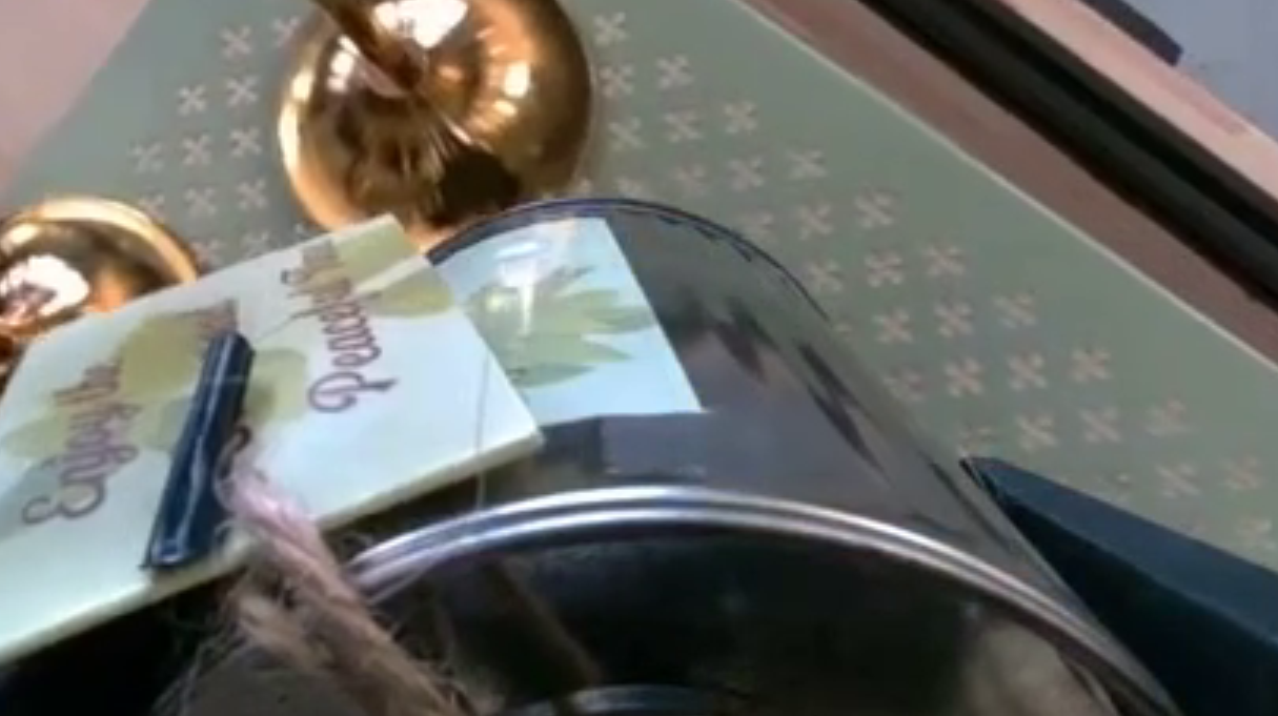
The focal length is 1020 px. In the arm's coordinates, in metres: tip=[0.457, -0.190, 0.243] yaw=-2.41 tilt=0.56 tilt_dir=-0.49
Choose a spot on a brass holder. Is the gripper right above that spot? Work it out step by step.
Brass holder: pixel (437, 86)
Spot straight below the gripper: (623, 496)
Offset right in the image ≈ -0.042 m
Offset up in the image ≈ 0.077 m
Image right, in the arm's axes = (cos(yaw), sin(yaw)) = (cos(-2.41), sin(-2.41)) = (-0.744, -0.668)
Image up, in the arm's axes = (-sin(yaw), cos(yaw)) = (0.668, -0.744)
Move = offset right · image right + offset up · image up = -0.042 · (-0.744, -0.668) + 0.077 · (0.668, -0.744) = (0.083, -0.029) m
Goal = tip + move = (0.457, -0.190) + (0.083, -0.029) = (0.540, -0.219) m
Distance to move = √(0.083² + (-0.029)²) = 0.088 m
Lined up (within 0.02 m)? 0.088 ≥ 0.02, so no
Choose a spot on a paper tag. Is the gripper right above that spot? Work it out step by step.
Paper tag: pixel (389, 414)
Spot straight below the gripper: (623, 496)
Offset right in the image ≈ -0.012 m
Offset up in the image ≈ 0.007 m
Image right, in the arm's axes = (cos(yaw), sin(yaw)) = (cos(-2.41), sin(-2.41)) = (-0.744, -0.668)
Image up, in the arm's axes = (-sin(yaw), cos(yaw)) = (0.668, -0.744)
Move = offset right · image right + offset up · image up = -0.012 · (-0.744, -0.668) + 0.007 · (0.668, -0.744) = (0.014, 0.003) m
Goal = tip + move = (0.457, -0.190) + (0.014, 0.003) = (0.471, -0.187) m
Distance to move = √(0.014² + 0.003²) = 0.014 m
Lined up (within 0.02 m)? 0.014 < 0.02, so yes
